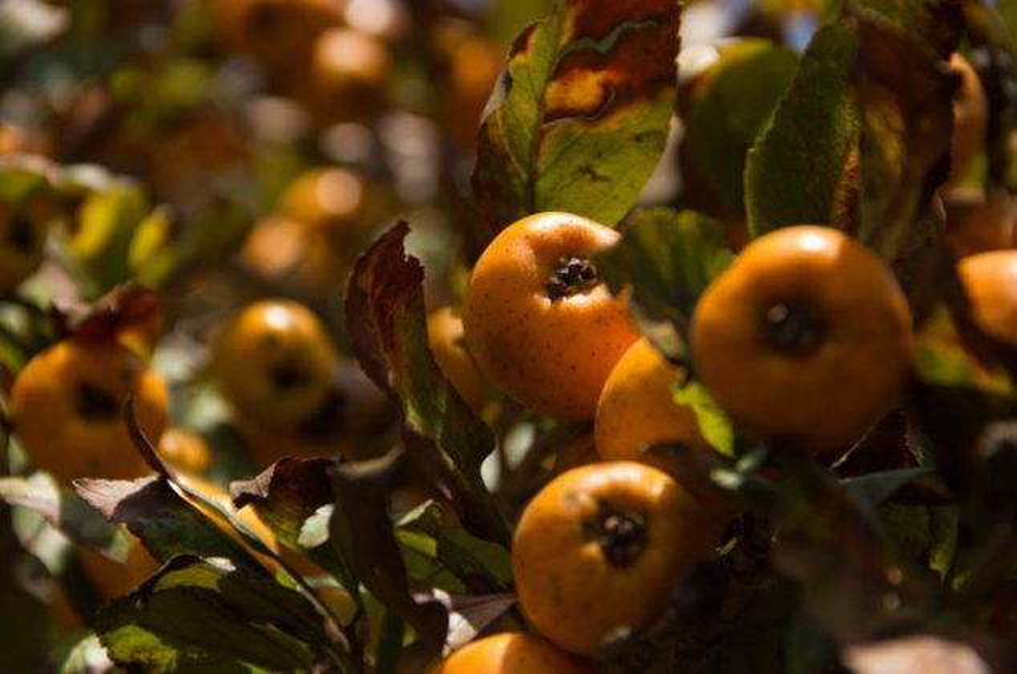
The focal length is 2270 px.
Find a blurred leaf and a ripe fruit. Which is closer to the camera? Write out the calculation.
Blurred leaf: at (419, 381), depth ≈ 25.3 cm
Ripe fruit: at (804, 339), depth ≈ 20.6 cm
Comparison: 20.6 < 25.3
Closer to the camera: ripe fruit
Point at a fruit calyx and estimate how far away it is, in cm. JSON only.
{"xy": [618, 535], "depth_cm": 22.3}
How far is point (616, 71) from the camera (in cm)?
27.3
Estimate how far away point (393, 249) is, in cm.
25.2
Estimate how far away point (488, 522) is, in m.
0.26
